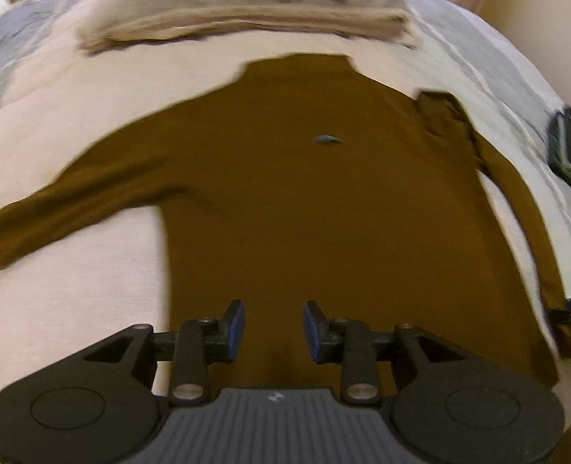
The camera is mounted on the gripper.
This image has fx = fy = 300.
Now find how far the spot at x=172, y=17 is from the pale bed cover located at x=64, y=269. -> Straight line: 477 millimeters.
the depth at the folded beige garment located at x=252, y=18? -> Looks like 469 millimeters.
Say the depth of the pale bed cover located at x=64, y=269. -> It's 255 millimeters away.
